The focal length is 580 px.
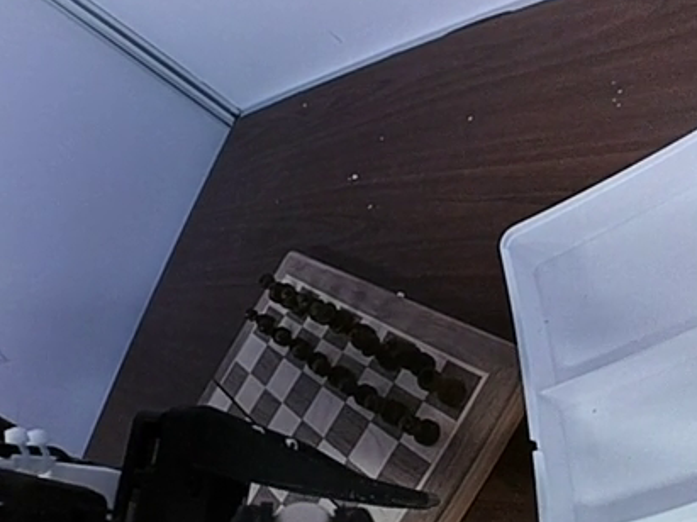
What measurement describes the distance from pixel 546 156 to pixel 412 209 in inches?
5.02

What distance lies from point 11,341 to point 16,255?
0.401 ft

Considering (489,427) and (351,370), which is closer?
(489,427)

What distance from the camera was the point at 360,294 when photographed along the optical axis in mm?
446

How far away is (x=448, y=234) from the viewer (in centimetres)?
44.6

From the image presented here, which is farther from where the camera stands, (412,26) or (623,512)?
(412,26)

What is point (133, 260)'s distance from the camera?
826 mm

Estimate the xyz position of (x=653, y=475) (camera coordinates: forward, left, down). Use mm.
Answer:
(252, -156, 109)

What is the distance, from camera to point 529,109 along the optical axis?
17.51 inches

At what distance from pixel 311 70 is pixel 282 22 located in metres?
0.09

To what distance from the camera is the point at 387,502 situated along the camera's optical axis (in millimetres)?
162

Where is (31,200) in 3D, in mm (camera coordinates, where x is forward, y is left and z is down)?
(726, 447, -82)

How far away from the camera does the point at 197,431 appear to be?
174mm

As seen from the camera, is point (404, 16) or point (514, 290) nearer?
point (514, 290)

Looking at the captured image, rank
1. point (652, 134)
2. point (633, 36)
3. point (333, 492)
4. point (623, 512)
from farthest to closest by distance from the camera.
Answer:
point (633, 36) → point (652, 134) → point (623, 512) → point (333, 492)

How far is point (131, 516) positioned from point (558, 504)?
0.20m

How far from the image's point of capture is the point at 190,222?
2.719 feet

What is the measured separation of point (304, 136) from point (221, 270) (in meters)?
0.19

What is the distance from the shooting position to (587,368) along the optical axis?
12.15 inches

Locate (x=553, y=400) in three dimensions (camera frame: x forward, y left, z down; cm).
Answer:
(29.6, -11.2, 7.6)

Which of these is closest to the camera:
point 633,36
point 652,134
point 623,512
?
point 623,512

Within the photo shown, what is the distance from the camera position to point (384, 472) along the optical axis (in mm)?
346

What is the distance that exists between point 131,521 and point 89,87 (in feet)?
2.58
